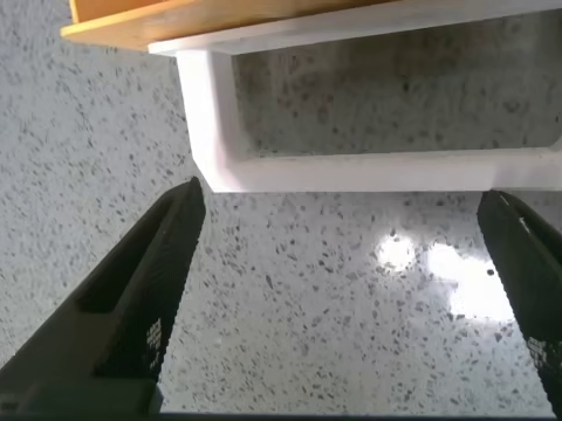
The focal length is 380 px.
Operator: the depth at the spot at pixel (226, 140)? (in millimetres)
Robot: 151
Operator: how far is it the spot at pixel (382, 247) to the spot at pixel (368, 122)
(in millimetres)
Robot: 57
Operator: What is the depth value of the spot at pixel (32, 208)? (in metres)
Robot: 0.262
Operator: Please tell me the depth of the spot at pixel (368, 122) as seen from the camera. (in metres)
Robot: 0.161
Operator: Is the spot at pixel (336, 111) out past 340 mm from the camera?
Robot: No
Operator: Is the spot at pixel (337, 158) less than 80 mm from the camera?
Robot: No
